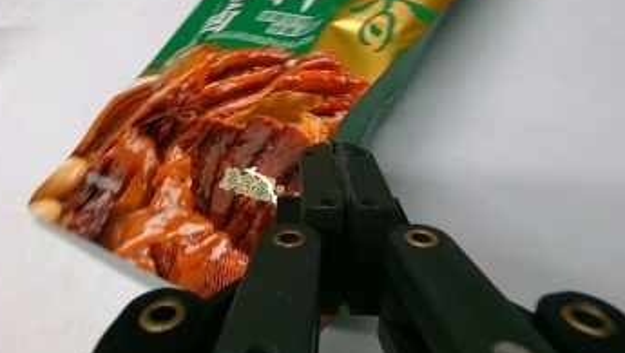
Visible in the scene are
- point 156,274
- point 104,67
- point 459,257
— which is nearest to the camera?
point 459,257

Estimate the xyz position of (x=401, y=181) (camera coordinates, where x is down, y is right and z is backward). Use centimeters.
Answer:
(0.2, 3.0, -13.4)

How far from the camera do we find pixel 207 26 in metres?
0.19

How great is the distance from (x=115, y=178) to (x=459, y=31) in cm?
15.3

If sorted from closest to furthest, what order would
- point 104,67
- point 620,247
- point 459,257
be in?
1. point 459,257
2. point 620,247
3. point 104,67

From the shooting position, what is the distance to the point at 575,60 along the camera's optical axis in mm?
142

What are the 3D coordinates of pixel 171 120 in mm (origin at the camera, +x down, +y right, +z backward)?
(-23, -58, -158)

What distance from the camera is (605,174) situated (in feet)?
0.39

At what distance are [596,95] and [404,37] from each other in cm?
6.7

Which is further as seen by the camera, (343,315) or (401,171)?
(401,171)

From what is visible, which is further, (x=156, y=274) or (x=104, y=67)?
(x=104, y=67)

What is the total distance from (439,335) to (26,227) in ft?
0.60

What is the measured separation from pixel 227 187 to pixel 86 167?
0.07 metres

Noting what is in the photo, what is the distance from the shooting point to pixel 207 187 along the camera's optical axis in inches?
5.48

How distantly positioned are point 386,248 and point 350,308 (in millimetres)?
17

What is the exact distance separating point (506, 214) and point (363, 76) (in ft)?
0.21

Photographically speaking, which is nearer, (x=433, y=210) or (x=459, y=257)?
(x=459, y=257)

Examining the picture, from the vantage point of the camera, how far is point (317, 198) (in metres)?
0.08

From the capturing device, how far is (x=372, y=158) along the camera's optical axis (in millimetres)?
97

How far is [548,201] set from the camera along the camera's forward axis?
0.12 metres

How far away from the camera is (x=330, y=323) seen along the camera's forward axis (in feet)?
0.38

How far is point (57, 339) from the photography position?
136 millimetres

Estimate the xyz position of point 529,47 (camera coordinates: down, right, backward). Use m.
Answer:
(-0.049, 0.082, -0.150)
